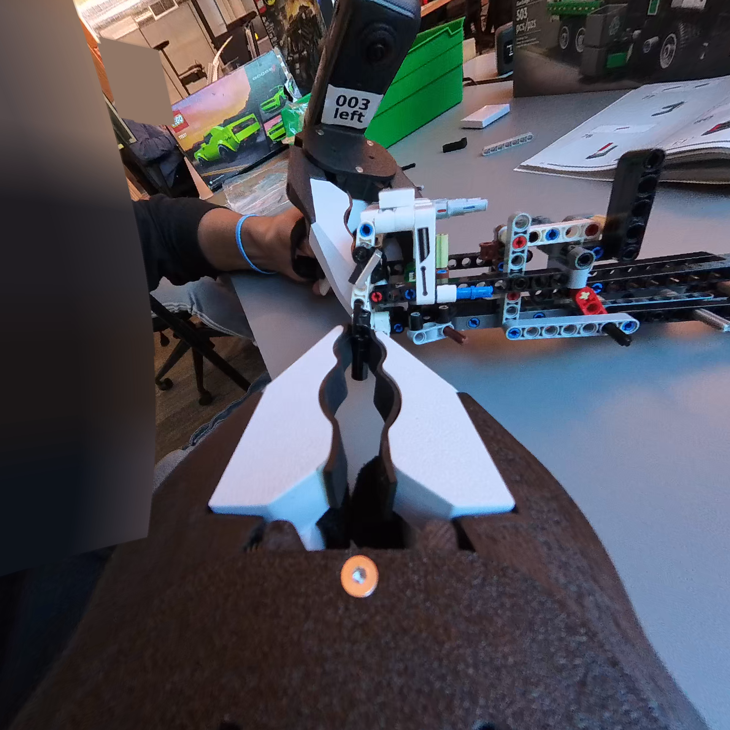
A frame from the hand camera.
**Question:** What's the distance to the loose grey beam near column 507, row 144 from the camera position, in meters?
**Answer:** 0.366 m.

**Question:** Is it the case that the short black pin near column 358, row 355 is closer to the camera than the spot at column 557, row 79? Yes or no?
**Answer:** Yes.

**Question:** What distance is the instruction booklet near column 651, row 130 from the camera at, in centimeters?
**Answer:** 27.3 cm.

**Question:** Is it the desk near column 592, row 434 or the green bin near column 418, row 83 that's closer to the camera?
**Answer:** The desk.

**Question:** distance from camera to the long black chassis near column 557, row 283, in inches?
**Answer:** 5.6 in.

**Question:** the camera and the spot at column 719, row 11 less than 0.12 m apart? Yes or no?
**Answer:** No.

